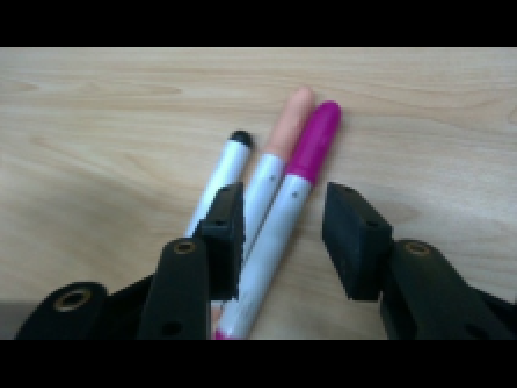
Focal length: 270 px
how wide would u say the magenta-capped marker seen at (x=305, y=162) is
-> 15 millimetres
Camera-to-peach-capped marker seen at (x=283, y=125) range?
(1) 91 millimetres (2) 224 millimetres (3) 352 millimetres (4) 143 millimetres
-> 4
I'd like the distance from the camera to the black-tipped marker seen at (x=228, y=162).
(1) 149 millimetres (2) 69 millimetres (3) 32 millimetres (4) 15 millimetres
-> 1
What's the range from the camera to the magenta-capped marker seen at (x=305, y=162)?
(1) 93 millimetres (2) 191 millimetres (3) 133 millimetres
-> 3
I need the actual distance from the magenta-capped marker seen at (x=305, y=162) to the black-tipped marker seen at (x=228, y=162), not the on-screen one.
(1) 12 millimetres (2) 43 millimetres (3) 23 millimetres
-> 2
